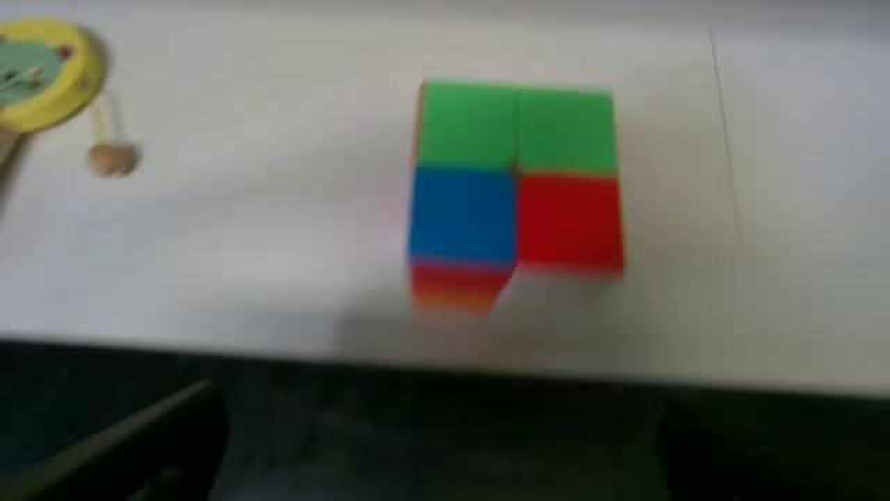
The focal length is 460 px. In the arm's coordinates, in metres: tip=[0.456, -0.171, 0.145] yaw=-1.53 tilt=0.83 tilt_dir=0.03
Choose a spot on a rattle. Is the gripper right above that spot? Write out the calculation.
Rattle: pixel (41, 73)
Spot straight below the gripper: (439, 406)
Offset right in the image ≈ -0.153 m
Offset up in the image ≈ 0.111 m
Image right, in the arm's axes = (cos(yaw), sin(yaw)) = (cos(-1.53), sin(-1.53)) = (0.041, -0.999)
Image up, in the arm's axes = (-sin(yaw), cos(yaw)) = (0.999, 0.041)
Move = offset right * image right + offset up * image up = -0.153 * (0.041, -0.999) + 0.111 * (0.999, 0.041) = (0.105, 0.157) m
New position = tip + move = (0.456, -0.171) + (0.105, 0.157) = (0.561, -0.014) m
Length of the move = sqrt(0.105^2 + 0.157^2) = 0.189 m
Lined up (within 0.02 m)? 0.189 >= 0.02, so no
